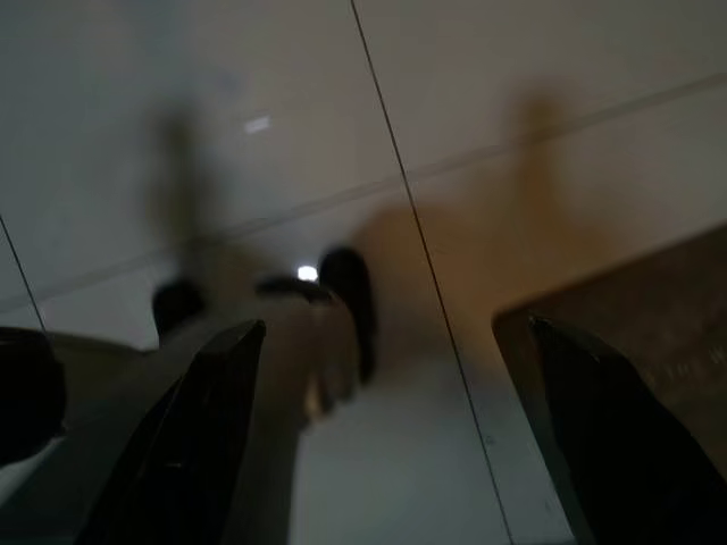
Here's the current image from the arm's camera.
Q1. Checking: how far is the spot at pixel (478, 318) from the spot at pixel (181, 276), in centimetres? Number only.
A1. 43.3

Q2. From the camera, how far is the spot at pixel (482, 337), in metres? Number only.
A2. 0.636

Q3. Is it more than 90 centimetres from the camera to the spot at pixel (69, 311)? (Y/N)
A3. N

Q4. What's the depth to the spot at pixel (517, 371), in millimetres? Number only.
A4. 635

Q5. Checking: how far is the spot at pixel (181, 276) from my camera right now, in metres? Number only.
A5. 0.672

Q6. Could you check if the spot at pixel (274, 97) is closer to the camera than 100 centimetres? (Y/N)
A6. Y

